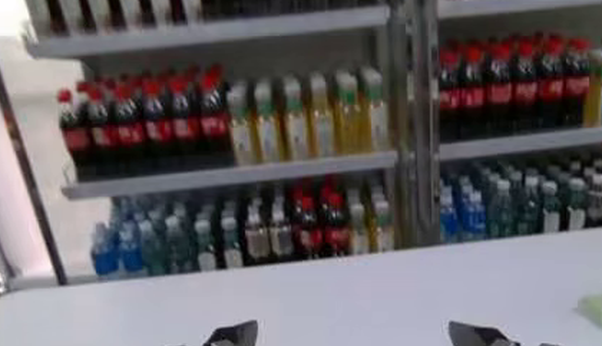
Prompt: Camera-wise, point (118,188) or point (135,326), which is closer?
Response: Point (135,326), by the look of it.

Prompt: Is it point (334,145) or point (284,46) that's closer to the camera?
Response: Point (334,145) is closest.

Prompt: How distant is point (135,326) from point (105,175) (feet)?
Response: roughly 2.9 ft

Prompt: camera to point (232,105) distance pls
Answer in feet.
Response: The depth is 4.0 ft.

